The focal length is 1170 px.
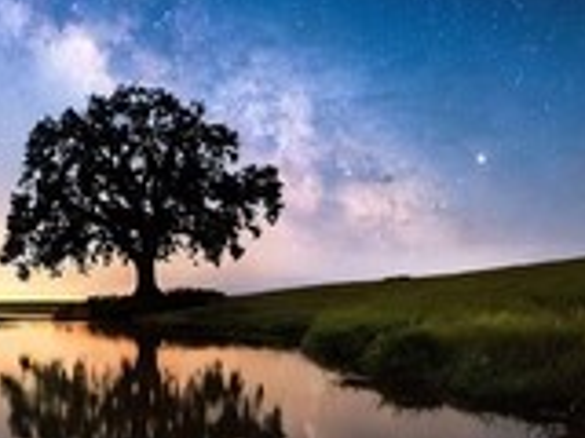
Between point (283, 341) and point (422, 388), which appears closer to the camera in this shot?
point (422, 388)

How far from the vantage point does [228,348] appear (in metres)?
38.2

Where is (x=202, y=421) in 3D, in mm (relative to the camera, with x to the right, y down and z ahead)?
(-1445, 3182, 18472)

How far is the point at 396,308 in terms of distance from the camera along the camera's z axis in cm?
4061

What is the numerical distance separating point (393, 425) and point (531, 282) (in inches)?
1225

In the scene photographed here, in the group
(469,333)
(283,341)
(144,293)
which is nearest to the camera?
(469,333)

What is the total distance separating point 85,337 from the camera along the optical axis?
46.5 m

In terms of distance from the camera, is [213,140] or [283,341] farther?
[213,140]

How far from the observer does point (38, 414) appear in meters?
19.3

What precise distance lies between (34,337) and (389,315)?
1724 cm

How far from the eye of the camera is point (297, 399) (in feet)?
70.6

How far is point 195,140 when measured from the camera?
7609 cm

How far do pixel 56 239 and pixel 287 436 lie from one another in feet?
191

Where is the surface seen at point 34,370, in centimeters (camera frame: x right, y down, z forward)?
(-643, 379, 2869)

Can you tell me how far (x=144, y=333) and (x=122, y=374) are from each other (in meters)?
22.4

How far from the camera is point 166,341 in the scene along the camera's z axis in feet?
143

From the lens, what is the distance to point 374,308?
4210 centimetres

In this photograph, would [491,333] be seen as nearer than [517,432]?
No

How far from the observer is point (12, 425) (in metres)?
17.9

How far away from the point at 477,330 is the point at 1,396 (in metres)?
9.93

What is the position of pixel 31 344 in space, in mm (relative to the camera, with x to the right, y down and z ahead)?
(-9298, 4490, 40845)

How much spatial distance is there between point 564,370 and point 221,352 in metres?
17.2

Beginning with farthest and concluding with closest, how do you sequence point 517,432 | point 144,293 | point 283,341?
point 144,293 > point 283,341 > point 517,432
